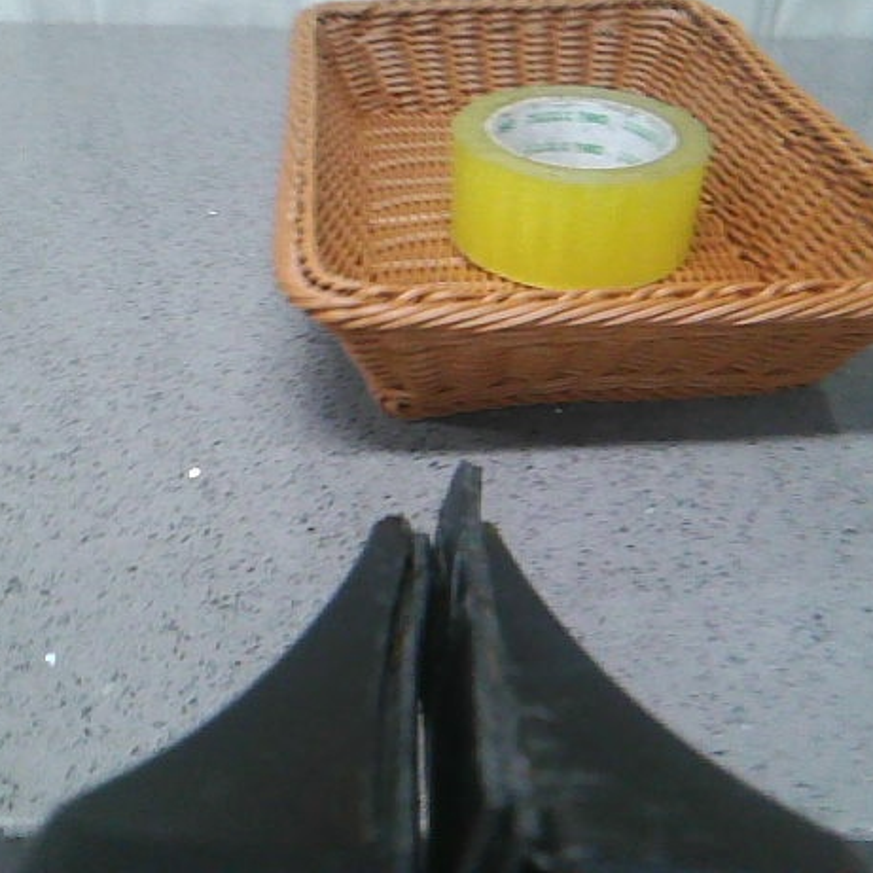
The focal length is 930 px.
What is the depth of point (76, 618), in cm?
26.8
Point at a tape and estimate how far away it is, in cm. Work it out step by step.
Location: (578, 190)
Opposite edges: (453, 187), (701, 187)
Size in the image = 701 - 453 = 248 px
True size ≈ 10.3 cm
Distance from the camera = focal length × true size / size in the image = 930 × 10.3 / 248 = 38.6 cm
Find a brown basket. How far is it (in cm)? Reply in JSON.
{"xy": [631, 334], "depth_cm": 29.7}
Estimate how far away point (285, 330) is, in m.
0.390
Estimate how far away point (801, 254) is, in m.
0.393
